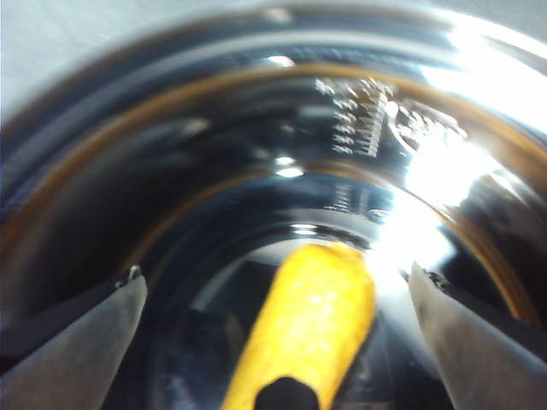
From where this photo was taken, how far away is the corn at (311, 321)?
9 cm.

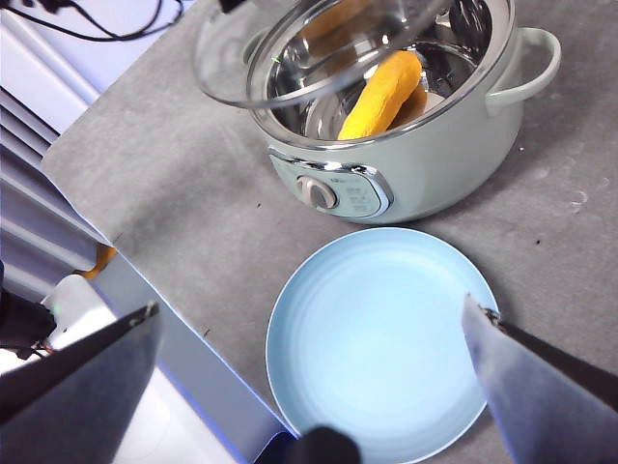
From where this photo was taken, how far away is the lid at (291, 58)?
46 cm.

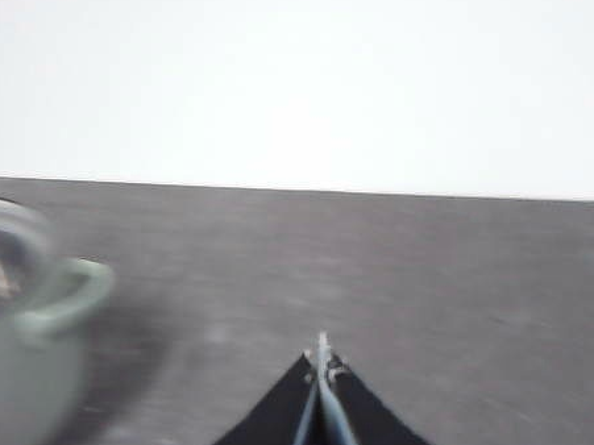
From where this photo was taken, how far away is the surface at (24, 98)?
83 cm.

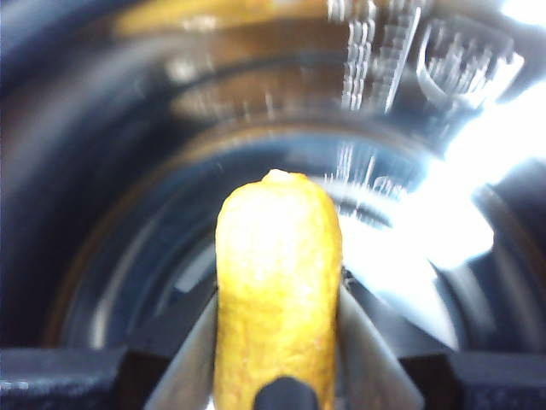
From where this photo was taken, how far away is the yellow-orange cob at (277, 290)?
9 cm.

